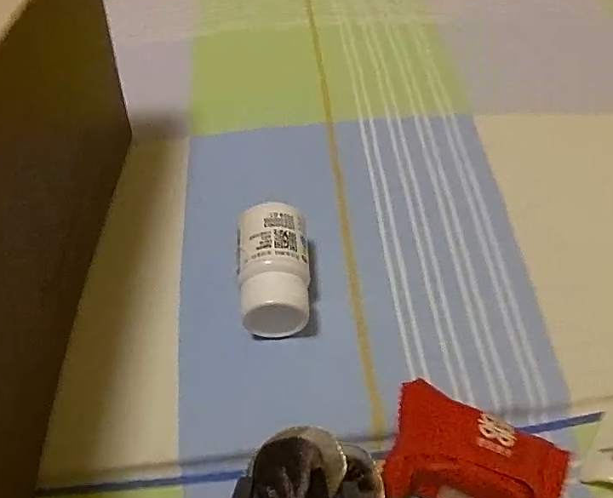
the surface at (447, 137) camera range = 309 millimeters
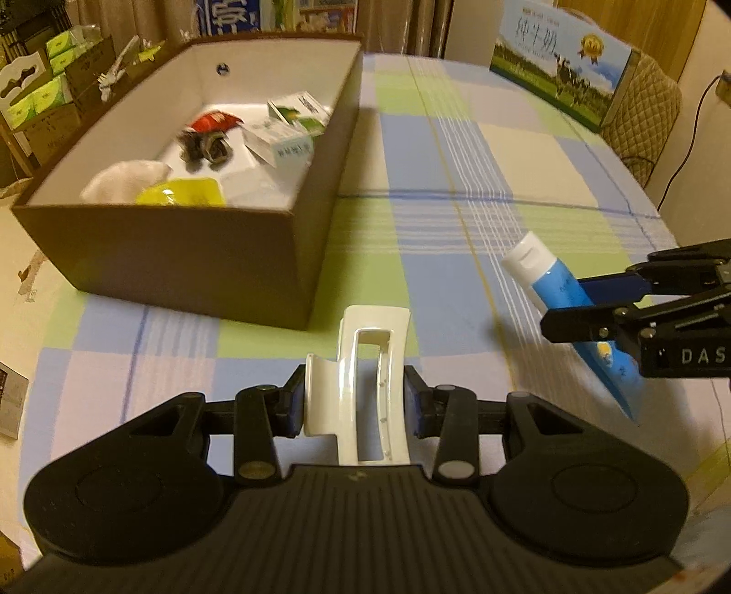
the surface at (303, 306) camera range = 215 millimeters
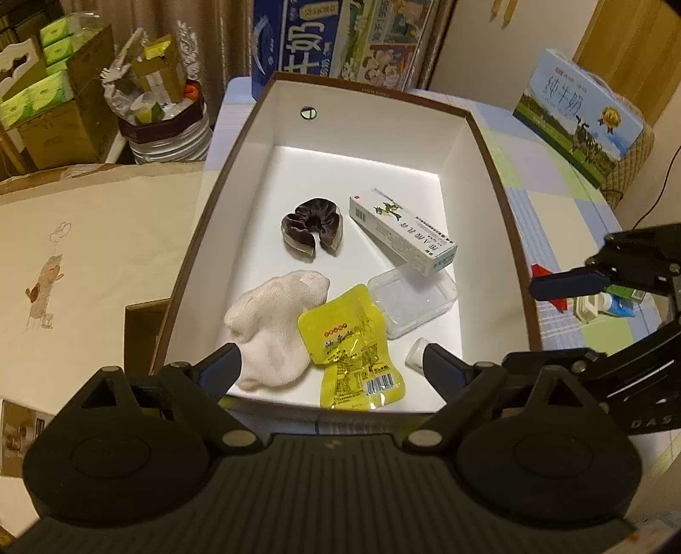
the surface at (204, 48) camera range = 1103 millimeters
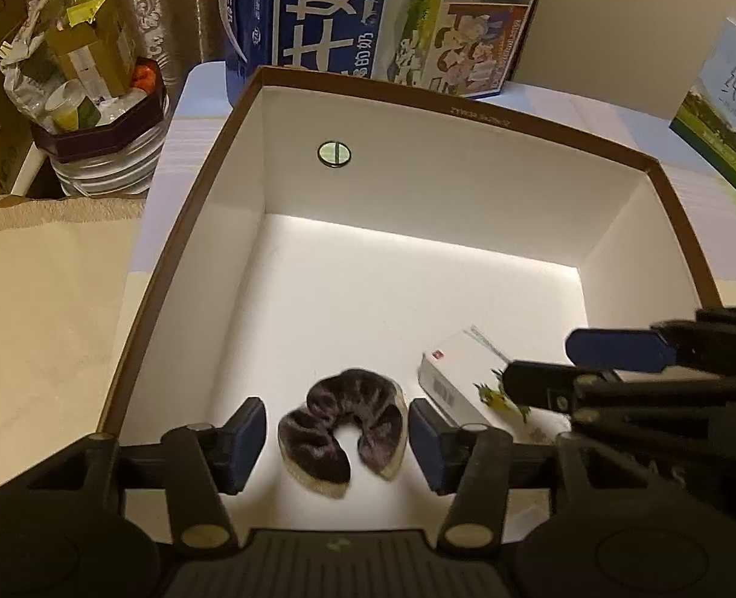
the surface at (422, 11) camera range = 300 millimeters
